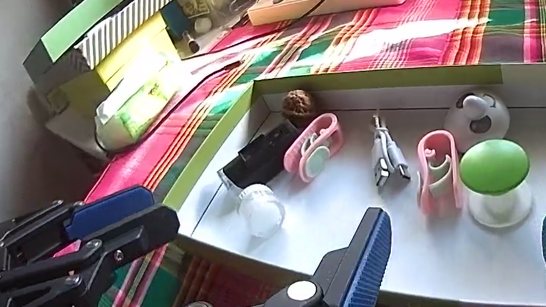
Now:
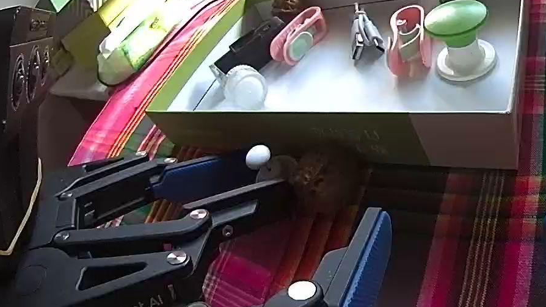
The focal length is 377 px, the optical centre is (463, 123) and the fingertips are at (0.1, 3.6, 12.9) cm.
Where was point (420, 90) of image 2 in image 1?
[453, 233]
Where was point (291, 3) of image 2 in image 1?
[304, 106]
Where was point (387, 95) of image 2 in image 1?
[419, 236]
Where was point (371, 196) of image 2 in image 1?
out of view
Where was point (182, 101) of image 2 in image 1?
[189, 207]
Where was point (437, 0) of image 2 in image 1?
[467, 126]
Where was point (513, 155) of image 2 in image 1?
out of view
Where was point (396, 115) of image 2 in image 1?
[444, 300]
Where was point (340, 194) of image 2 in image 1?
out of view
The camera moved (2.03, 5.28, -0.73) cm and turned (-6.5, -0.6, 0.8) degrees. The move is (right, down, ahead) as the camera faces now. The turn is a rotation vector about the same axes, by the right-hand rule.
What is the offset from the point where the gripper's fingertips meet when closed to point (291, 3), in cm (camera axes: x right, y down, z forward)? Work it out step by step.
Match in image 1: (304, 106)
Lens distortion: too large to triangulate
Depth by eye ≈ 25.6 cm
Right of the camera ≈ -13.1 cm
Down from the camera ≈ -9.1 cm
From the fingertips = (right, down, depth) - fingertips = (-13.1, -9.1, 25.6) - (0.1, 3.6, 12.9) = (-13.2, -12.7, 12.7) cm
Would the fingertips close on that exact spot? no
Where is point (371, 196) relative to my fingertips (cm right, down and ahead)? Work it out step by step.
Match in image 1: out of view, so can't triangulate
Depth by eye ≈ 16.0 cm
Right of the camera = (x - centre x) · depth / focal length = (371 - 463) · 16.0 / 377 = -3.9 cm
Down from the camera = (y - centre y) · depth / focal length = (196 - 123) · 16.0 / 377 = 3.1 cm
From the fingertips = (right, down, depth) - fingertips = (-3.9, 3.1, 16.0) - (0.1, 3.6, 12.9) = (-4.0, -0.5, 3.1) cm
Would the fingertips close on that exact spot? no
